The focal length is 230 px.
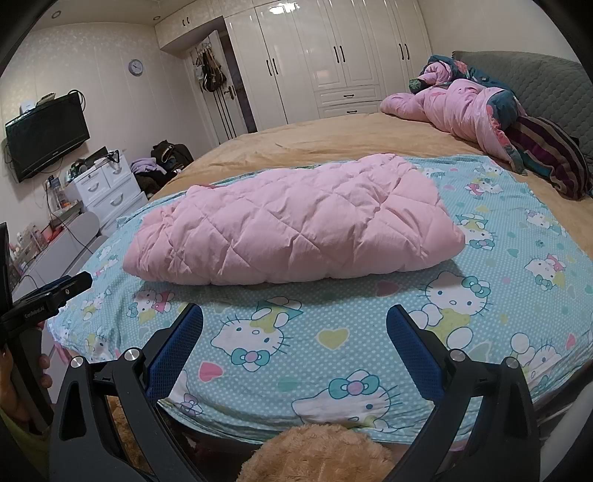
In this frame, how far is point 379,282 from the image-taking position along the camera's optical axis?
0.286m

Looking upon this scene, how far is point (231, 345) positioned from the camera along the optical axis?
260 mm

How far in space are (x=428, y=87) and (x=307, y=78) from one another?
1.583m

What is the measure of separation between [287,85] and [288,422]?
285.6 cm

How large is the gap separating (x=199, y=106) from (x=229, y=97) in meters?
0.692

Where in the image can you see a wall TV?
(48, 134)

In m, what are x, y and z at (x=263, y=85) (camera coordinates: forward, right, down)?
(2.203, -0.378, -1.881)

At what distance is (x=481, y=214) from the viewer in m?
0.337

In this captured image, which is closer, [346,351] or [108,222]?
[346,351]

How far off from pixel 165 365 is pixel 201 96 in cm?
377.2

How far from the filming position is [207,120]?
2.993 meters

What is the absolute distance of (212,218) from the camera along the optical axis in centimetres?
32.6

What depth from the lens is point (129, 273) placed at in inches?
13.87

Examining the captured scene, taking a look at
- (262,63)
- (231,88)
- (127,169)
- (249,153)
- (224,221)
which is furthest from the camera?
(231,88)

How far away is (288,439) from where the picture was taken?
13.5cm

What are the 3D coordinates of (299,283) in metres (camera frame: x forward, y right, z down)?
(0.322, 0.006, 0.057)

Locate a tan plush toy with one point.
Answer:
(319,456)

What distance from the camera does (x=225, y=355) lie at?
25.0cm

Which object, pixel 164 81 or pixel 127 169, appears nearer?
pixel 127 169
